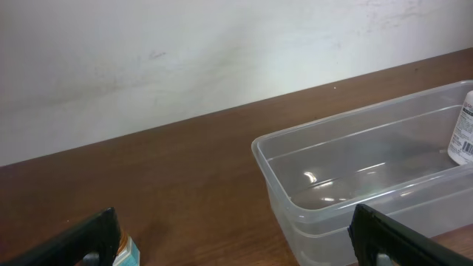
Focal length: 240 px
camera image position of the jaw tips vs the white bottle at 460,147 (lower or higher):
lower
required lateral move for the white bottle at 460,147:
right
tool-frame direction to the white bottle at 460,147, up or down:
down
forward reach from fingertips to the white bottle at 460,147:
209mm
